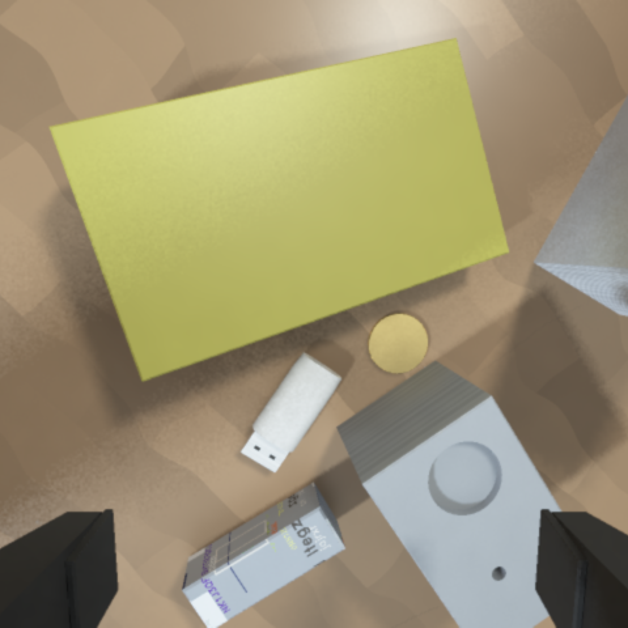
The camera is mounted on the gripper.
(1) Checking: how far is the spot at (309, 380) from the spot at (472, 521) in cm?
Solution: 7 cm.
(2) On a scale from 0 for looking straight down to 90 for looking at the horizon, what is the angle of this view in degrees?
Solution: 9 deg.
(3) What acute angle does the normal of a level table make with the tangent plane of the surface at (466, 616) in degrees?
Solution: 90 deg.
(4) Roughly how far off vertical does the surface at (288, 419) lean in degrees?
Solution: 90 deg.
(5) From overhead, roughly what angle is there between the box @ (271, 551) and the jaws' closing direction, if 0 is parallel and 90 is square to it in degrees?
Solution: 30 deg.
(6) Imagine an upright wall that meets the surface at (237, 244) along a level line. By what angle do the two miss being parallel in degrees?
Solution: 79 deg.
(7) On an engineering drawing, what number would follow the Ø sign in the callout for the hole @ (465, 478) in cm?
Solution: 2 cm.
